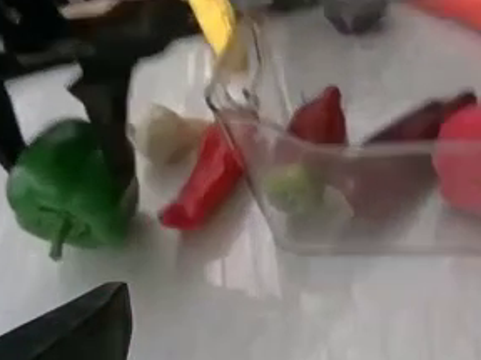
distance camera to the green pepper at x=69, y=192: 12.3 in
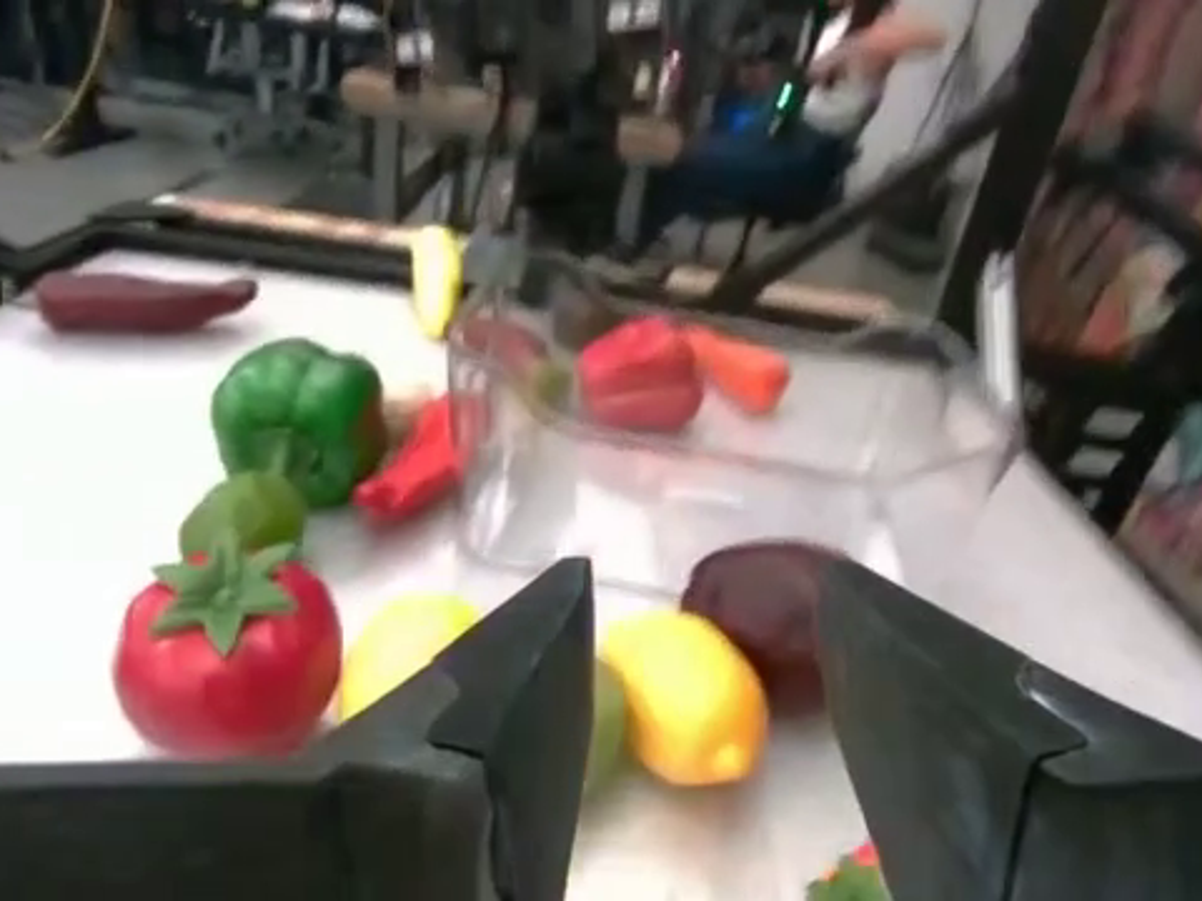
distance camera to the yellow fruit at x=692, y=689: 10.7 in
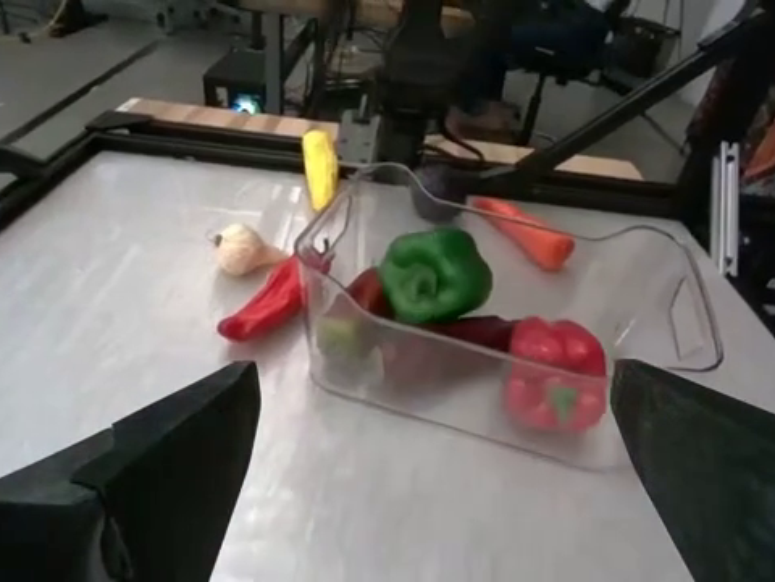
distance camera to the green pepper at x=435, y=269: 14.6 in
